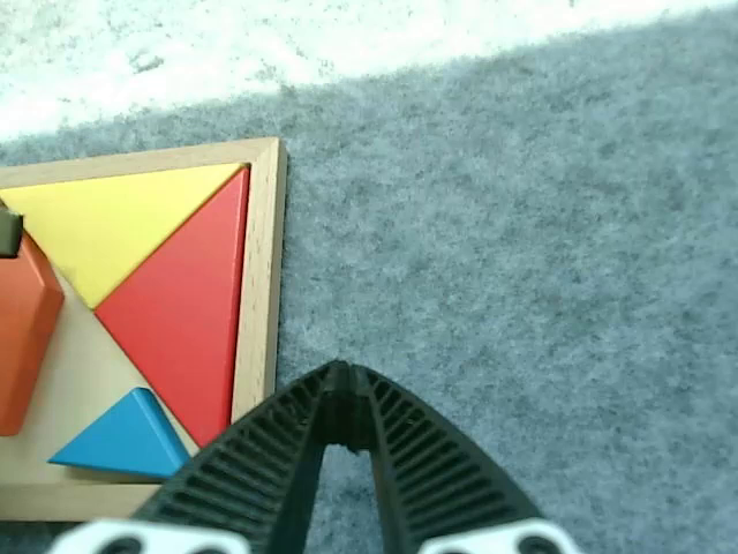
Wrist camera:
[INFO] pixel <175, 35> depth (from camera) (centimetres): 21.3
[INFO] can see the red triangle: YES
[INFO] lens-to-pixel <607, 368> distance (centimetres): 14.4
